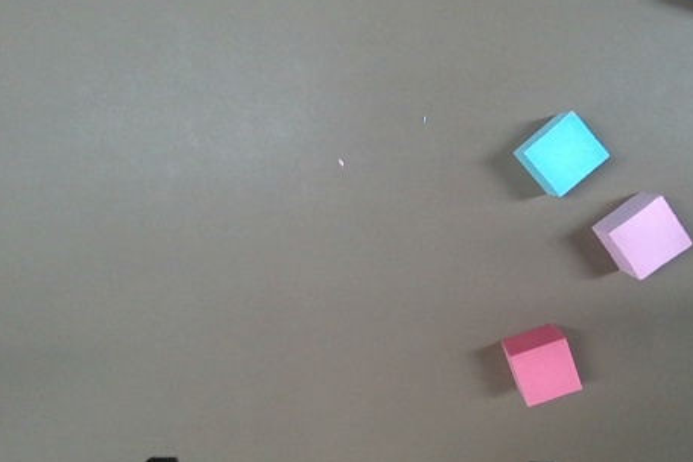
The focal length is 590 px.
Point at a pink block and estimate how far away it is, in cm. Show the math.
Pixel: (540, 353)
Edges: (531, 332), (553, 398)
Apparent span = √((553 − 531)² + (398 − 332)²) = 70 px
Physical span ≈ 7.4 cm
Distance = focal length × physical span / apparent span = 590 × 7.4 / 70 = 62.4 cm
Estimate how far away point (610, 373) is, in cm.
67.0
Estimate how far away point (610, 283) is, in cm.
65.3
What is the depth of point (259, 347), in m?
0.676
